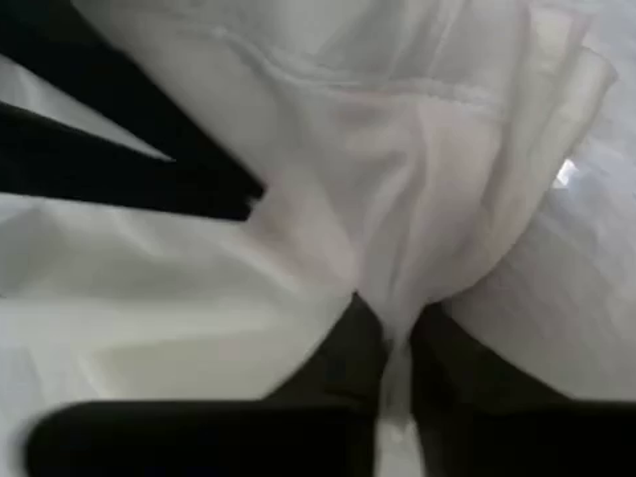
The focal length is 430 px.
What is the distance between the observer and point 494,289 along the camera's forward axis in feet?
0.303

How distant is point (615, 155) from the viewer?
3.22 inches

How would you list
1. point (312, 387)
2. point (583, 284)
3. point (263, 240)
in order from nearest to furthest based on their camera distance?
point (312, 387) → point (583, 284) → point (263, 240)

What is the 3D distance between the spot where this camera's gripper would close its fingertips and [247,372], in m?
0.042

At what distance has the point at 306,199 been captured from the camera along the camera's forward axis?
0.114 m

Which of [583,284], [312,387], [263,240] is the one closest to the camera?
[312,387]

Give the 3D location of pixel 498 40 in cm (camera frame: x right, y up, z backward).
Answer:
(4.0, 4.4, -9.2)

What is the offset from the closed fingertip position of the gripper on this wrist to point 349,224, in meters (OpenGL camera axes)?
(-0.010, 0.023, -0.002)

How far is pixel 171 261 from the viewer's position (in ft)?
0.415

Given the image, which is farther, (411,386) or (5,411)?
(5,411)

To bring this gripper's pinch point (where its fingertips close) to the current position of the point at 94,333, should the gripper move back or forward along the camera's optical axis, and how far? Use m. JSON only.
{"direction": "forward", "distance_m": 0.031}

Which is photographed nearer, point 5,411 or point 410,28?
point 410,28

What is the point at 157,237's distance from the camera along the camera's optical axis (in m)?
0.128

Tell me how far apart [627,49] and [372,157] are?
0.057m

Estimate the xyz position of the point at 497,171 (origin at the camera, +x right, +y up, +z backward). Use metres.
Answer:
(0.040, 0.015, -0.093)

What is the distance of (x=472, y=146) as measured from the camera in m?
0.096

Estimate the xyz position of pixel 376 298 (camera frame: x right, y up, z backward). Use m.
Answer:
(0.014, -0.014, -0.100)

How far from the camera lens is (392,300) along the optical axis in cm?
9.7

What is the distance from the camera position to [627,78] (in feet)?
0.266

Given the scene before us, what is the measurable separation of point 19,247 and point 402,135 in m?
0.129

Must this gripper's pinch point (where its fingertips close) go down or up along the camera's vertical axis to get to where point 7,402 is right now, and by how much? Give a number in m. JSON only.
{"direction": "down", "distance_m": 0.037}

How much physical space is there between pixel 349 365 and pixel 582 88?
0.073 metres

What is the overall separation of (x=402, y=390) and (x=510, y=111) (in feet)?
0.220

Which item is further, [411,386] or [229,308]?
[229,308]

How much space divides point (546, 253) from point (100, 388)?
134 millimetres

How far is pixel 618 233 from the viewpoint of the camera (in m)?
0.082
